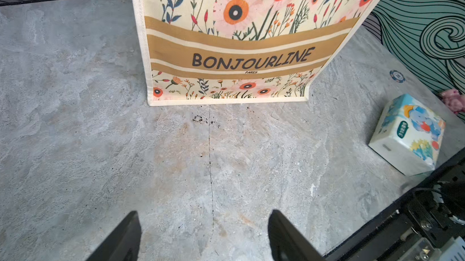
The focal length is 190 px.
Q1. Distance from the jaw tips to the canvas bag near column 250, row 8 along the approach axis (cm)? Round it. Number only.
A1. 21

Q2. Move the end effector until it points at the canvas bag near column 250, row 8 — how far in each direction, sideways and vertical (cm)? Round it.
A2. 6 right / 8 up

